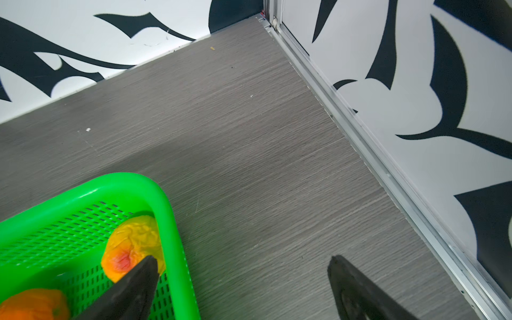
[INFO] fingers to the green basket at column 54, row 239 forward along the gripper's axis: 7.6 cm
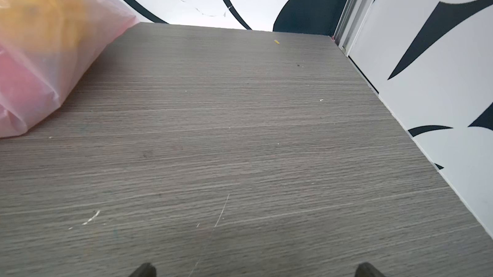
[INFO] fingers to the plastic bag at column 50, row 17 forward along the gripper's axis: 12.2 cm
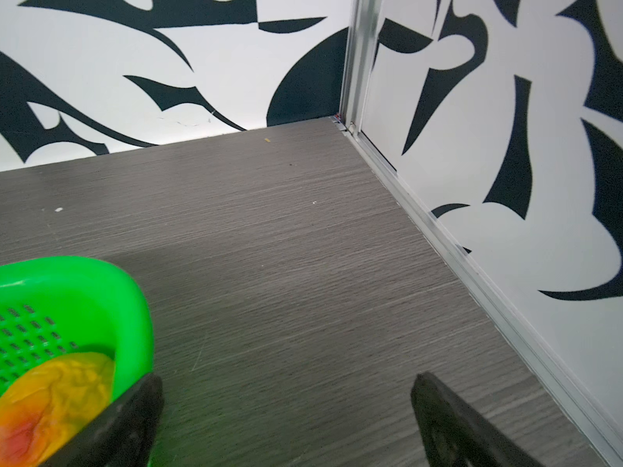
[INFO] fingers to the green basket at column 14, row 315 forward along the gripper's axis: 5.0 cm
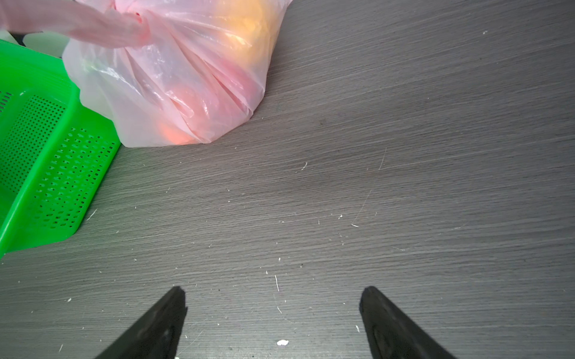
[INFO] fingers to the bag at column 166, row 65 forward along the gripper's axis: 15.8 cm
